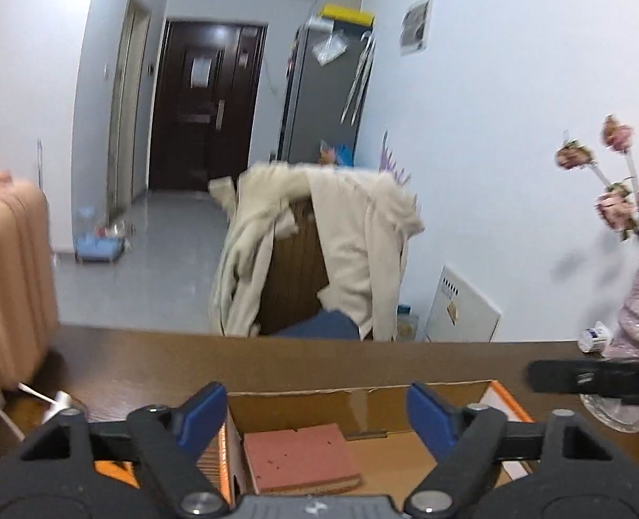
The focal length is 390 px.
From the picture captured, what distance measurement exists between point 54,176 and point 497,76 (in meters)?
2.566

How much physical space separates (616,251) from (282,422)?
875 mm

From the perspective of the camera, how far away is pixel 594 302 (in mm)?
816

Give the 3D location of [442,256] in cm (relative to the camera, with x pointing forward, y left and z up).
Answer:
(161.8, -52.3, 1.8)

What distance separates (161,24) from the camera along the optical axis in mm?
3650

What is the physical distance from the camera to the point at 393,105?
88.94 inches

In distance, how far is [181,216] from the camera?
3.664m

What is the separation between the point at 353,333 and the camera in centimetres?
101.8

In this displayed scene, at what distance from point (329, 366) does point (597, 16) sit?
1.171 m

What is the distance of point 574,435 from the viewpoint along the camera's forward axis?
0.078m

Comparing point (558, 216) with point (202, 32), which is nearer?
point (558, 216)

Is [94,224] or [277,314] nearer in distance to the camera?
[277,314]

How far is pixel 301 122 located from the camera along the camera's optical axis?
282.4cm

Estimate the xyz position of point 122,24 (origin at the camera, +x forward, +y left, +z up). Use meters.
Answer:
(2.530, 1.608, 1.989)

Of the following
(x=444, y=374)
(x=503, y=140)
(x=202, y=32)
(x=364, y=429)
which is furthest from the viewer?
(x=202, y=32)

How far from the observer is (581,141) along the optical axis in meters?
0.874

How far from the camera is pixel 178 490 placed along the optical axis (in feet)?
0.194

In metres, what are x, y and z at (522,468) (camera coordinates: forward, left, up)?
(0.322, -0.211, -0.210)

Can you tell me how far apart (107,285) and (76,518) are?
2486 mm

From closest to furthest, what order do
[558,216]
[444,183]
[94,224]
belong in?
1. [558,216]
2. [444,183]
3. [94,224]

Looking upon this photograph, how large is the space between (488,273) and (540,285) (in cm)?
27.4

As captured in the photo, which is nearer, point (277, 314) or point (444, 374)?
point (444, 374)

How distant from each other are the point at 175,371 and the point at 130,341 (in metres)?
0.099
